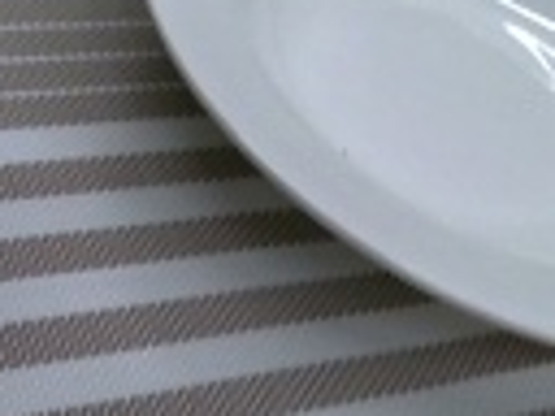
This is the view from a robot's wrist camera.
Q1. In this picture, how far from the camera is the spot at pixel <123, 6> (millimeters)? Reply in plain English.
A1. From the viewpoint of this photo, the spot at pixel <123, 6> is 282 mm away.

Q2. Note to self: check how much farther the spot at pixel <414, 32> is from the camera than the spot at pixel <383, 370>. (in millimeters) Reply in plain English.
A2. The spot at pixel <414, 32> is farther from the camera than the spot at pixel <383, 370> by 83 mm.

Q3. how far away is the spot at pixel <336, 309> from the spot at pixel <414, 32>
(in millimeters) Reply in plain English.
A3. Measured in 3D, the distance from the spot at pixel <414, 32> to the spot at pixel <336, 309> is 113 mm.

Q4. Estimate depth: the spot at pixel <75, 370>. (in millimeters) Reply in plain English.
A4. As far as I can tell, the spot at pixel <75, 370> is 199 mm from the camera.

